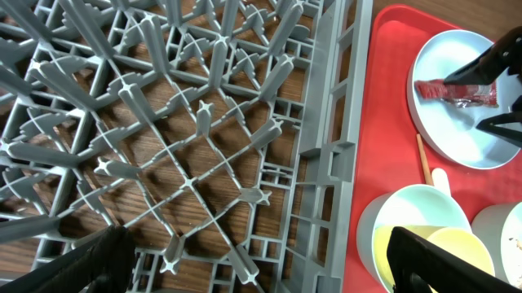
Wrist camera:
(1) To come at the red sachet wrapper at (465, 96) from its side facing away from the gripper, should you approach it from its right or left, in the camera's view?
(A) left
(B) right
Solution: (B) right
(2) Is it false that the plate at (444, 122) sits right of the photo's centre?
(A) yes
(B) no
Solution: (B) no
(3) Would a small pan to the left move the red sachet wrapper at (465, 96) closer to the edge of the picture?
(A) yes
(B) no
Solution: (A) yes
